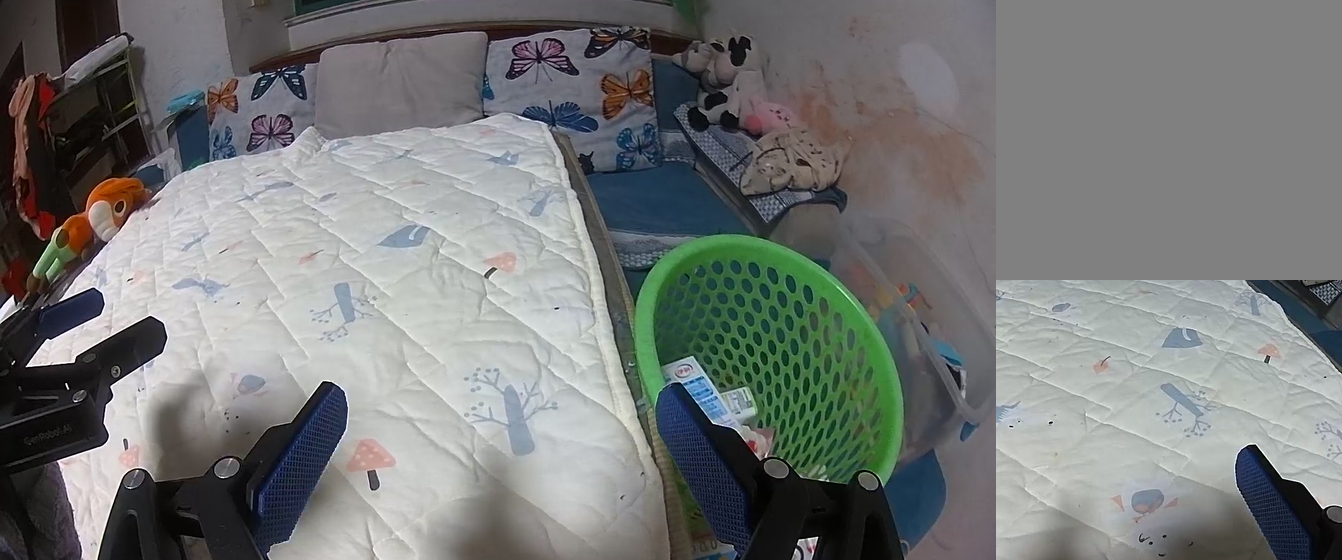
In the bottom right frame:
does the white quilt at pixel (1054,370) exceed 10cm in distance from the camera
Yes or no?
Yes
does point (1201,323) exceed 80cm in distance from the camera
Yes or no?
No
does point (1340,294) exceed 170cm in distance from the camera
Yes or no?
No
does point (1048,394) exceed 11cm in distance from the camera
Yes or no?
Yes
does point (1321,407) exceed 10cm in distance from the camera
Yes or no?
Yes
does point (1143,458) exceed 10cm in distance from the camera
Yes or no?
Yes
